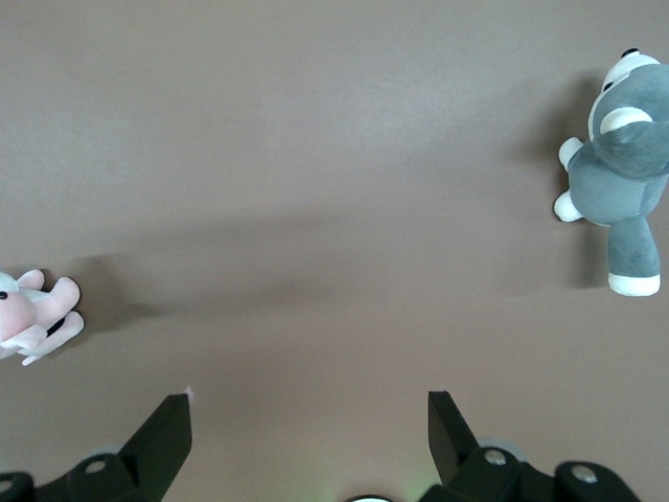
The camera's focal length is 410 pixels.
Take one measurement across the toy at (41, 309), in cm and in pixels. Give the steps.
Actual size ≈ 12.4 cm
Edge pixels: (41, 272), (41, 357)
Size in the image = 357 - 272 = 85 px
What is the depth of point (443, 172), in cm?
55.5
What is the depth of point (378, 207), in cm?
56.9
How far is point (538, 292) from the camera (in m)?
0.589
